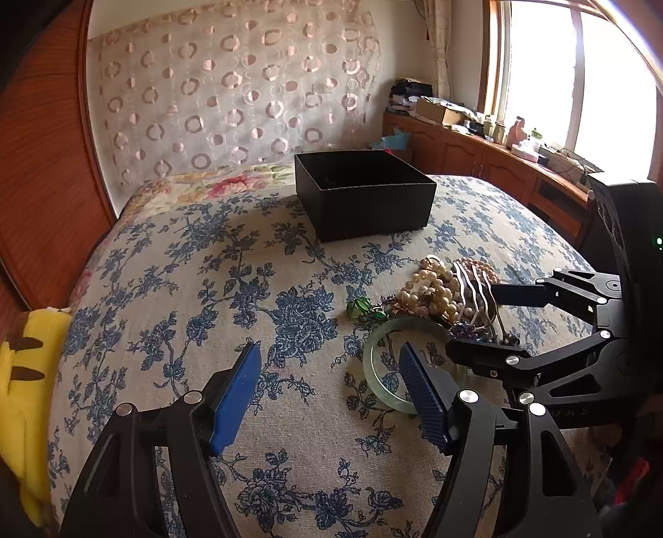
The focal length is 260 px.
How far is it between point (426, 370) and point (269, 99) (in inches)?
83.55

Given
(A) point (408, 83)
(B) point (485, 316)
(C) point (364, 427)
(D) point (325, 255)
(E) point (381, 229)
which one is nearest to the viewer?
(C) point (364, 427)

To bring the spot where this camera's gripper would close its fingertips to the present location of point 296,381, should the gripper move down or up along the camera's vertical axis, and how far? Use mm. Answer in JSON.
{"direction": "down", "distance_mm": 27}

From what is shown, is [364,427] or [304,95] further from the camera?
[304,95]

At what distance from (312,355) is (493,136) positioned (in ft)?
6.342

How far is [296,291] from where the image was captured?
7.95 inches

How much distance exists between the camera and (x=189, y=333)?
0.551ft

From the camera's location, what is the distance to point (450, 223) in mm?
291

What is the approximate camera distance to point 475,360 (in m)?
0.122

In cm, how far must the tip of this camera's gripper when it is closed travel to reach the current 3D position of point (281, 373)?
4.3

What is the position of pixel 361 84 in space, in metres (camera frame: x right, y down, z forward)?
(0.251, -1.648, 1.645)

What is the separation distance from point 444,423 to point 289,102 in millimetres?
2166

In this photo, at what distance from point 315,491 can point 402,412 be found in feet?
0.223

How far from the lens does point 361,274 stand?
219mm

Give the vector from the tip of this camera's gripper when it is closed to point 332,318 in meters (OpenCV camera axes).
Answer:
(0.001, -0.008, 0.053)

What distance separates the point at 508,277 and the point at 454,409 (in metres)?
0.216

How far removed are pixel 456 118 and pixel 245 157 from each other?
1646 mm

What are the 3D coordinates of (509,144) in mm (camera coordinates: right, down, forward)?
(1130, -871, 1148)

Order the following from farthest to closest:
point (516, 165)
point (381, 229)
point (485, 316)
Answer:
point (516, 165)
point (381, 229)
point (485, 316)

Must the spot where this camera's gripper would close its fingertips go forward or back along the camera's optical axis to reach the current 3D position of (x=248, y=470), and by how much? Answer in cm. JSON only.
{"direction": "back", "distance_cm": 2.6}

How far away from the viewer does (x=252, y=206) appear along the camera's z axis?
0.311 metres

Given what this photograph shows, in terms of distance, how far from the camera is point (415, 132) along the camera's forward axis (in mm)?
1649

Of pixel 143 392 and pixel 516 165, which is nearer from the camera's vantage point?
pixel 143 392

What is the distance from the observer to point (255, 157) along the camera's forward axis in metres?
1.854

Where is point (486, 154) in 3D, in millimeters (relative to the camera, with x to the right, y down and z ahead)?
(914, -750, 1154)

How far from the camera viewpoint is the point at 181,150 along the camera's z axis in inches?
61.20

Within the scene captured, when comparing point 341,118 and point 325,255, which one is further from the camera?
point 341,118
